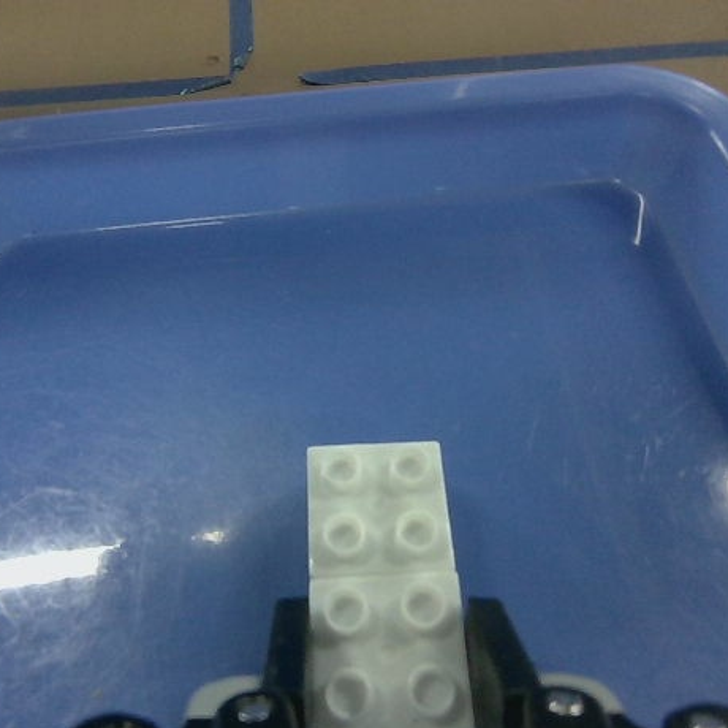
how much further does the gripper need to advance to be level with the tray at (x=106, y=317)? 7.2 cm
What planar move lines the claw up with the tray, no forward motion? 8.2 cm left / 7.2 cm up
